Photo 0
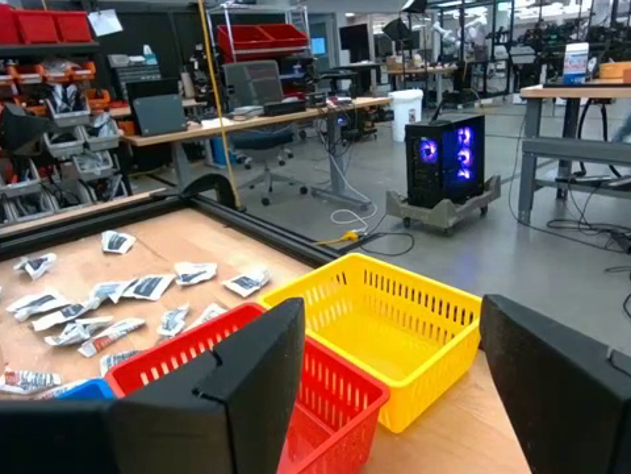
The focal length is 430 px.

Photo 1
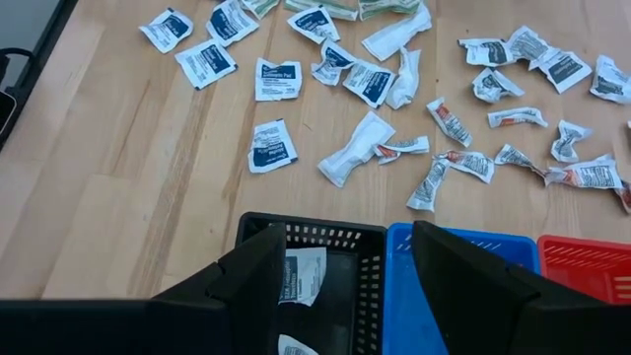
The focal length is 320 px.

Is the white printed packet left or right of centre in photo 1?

right

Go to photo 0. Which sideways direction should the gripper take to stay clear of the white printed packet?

right

